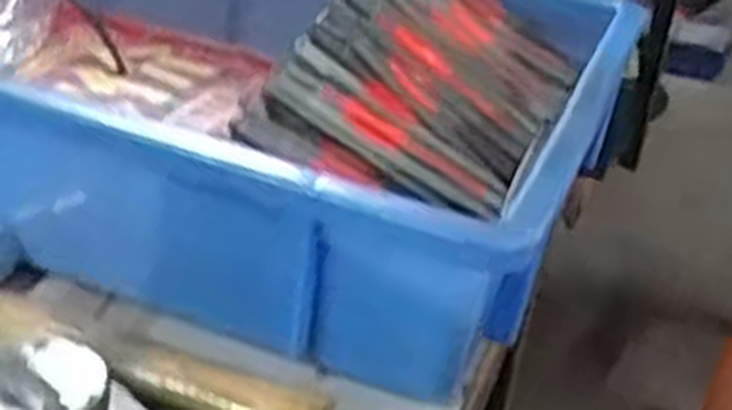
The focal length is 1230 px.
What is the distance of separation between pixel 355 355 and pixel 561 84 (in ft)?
0.722

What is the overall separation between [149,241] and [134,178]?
2.7cm

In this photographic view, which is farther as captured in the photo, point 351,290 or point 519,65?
point 519,65

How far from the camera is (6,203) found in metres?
0.449

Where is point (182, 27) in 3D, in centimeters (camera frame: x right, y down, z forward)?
(-10.5, -10.1, 69.2)

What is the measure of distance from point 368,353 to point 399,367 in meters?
0.011

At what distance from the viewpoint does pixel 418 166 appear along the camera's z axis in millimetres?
476

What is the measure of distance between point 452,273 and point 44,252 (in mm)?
162

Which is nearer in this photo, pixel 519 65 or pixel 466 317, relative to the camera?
pixel 466 317

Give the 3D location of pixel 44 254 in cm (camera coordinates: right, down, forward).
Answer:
(-12.0, 1.9, 45.7)

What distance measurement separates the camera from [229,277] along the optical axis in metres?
0.428

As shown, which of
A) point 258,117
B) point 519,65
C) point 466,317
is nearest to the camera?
point 466,317

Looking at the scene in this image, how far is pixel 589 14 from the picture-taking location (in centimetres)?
63.7

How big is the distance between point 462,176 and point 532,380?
1234mm

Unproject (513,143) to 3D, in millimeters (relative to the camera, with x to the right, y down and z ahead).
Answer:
(59, -25, 501)

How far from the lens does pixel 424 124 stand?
48.5 cm

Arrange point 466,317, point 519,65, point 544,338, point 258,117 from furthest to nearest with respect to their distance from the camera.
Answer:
point 544,338 → point 519,65 → point 258,117 → point 466,317

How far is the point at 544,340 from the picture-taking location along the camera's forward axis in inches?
67.38

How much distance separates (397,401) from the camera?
16.85 inches

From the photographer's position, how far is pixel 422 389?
429mm

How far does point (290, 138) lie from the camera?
0.459 meters

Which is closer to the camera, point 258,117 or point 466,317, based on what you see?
point 466,317

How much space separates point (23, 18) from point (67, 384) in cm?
37.9
